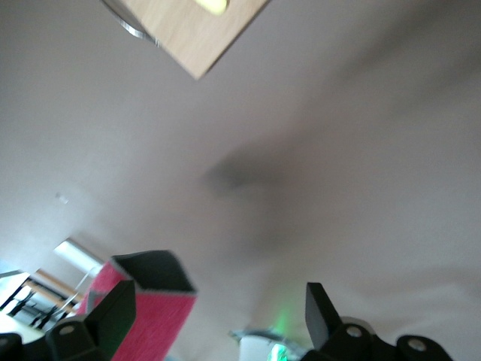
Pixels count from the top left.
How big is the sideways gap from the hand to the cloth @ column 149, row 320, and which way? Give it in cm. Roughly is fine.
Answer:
I'd say 6 cm left.
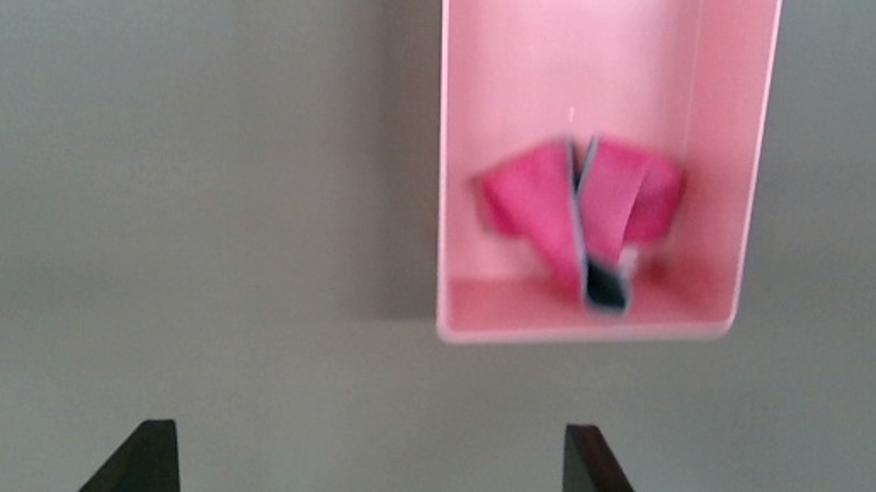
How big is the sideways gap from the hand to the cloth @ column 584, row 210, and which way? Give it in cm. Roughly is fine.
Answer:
I'd say 15 cm right.
